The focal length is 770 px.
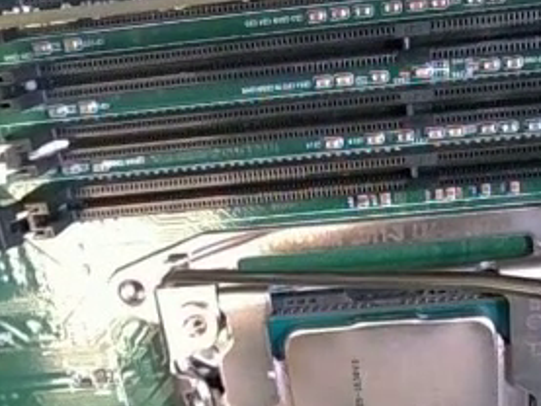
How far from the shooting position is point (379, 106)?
0.130 m

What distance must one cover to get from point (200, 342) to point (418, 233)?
4.5 cm

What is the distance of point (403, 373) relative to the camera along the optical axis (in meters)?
0.137

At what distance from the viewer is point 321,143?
133 mm

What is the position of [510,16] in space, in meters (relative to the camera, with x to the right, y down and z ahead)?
(0.037, -0.029, 0.122)

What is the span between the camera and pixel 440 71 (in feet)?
0.419

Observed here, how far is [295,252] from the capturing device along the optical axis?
0.459 feet

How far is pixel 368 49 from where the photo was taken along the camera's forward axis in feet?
0.421

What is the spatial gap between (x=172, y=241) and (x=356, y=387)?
0.043m

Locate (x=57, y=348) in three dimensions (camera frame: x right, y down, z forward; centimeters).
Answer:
(-4.2, 2.9, 15.3)

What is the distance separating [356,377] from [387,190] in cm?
3.5

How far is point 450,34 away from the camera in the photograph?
0.126 metres

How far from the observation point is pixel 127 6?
12.9 centimetres

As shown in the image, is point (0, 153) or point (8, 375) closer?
point (0, 153)

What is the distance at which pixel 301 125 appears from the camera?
0.132 m

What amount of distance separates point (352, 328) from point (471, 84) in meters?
0.046

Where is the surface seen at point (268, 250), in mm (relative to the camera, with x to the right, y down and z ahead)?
(0, 9, 141)

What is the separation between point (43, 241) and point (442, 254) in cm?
7.4

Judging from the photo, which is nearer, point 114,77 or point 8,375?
point 114,77

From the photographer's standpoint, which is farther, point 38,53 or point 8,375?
point 8,375
